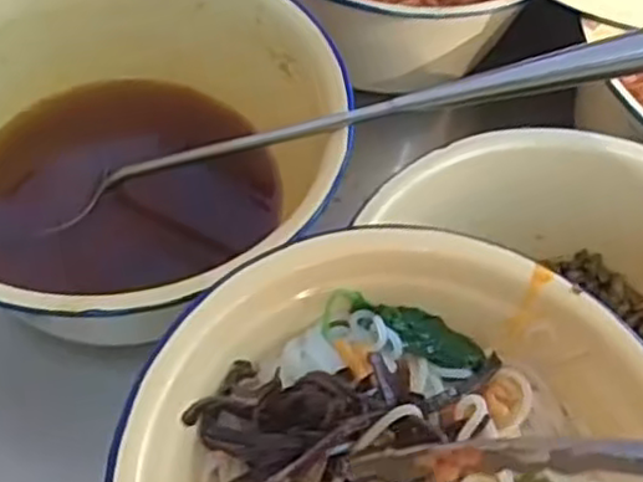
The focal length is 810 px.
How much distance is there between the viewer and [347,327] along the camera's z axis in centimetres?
32.3

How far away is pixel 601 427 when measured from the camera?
1.000ft

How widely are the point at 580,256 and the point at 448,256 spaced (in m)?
0.186

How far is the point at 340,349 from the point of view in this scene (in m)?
0.308

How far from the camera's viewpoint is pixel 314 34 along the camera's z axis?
0.451m

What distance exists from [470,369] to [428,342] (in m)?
0.019

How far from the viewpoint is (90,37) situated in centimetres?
50.8

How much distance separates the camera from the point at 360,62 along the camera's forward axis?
1.815 ft

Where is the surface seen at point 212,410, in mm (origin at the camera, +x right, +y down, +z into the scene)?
(-40, 61, 297)

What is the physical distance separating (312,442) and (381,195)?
15.3 cm

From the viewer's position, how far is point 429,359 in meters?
0.316

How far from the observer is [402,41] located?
0.539m

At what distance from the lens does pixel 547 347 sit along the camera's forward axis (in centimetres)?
31.7

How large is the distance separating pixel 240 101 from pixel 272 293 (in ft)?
0.796

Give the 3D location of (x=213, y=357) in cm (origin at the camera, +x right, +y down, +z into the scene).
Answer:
(-3.9, 4.1, 29.7)

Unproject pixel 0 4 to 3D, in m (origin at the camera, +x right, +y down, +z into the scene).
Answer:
(-0.186, -0.138, 0.456)

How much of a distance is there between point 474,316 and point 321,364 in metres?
0.068
